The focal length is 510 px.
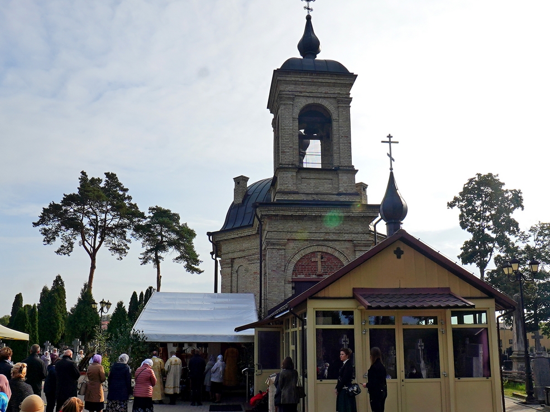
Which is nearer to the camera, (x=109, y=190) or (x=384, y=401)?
(x=384, y=401)

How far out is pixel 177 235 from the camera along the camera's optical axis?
4545cm

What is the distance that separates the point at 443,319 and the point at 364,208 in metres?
13.2

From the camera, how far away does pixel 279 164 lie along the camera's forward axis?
2435cm

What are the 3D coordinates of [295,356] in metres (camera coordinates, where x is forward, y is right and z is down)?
(12.58, 0.52, 3.87)

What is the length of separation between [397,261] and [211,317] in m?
12.2

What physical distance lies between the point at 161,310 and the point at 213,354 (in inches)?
143

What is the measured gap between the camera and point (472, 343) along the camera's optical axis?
11.5m

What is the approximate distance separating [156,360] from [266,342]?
12.1 ft

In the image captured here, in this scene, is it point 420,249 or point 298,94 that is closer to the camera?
point 420,249

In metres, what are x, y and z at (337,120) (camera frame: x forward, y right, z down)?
(25.27, 3.03, -4.02)

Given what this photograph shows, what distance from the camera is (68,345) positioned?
36.8 m

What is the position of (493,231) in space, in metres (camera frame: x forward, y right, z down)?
(35.92, 15.40, 1.90)

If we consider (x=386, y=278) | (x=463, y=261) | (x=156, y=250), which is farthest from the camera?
(x=156, y=250)

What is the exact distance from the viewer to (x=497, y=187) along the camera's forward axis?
3669 centimetres

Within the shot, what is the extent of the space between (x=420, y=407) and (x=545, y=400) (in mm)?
8582

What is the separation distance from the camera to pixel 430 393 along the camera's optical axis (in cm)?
1086

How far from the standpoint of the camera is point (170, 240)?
45.2 metres

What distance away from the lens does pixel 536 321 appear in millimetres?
39996

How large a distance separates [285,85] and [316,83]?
4.91 feet

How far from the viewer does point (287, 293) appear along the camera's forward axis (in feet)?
74.9

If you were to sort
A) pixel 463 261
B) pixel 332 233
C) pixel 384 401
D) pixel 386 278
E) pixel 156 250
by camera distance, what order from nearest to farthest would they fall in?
pixel 384 401
pixel 386 278
pixel 332 233
pixel 463 261
pixel 156 250

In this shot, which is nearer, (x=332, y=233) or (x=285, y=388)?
(x=285, y=388)
